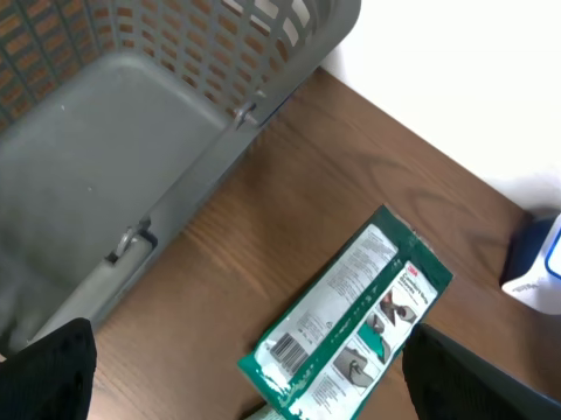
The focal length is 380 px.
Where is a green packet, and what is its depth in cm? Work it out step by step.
Location: (314, 366)
Edge pixels: (309, 289), (391, 362)
Size in the image = √((391 - 309)² + (362 - 289)²) = 110 px
True size ≈ 13.2 cm
Distance = focal length × true size / size in the image = 380 × 13.2 / 110 = 45.6 cm
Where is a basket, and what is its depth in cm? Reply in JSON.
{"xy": [76, 111], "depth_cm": 48.8}
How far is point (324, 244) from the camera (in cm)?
50.7
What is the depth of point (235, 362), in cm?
43.8
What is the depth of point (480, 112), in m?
0.509
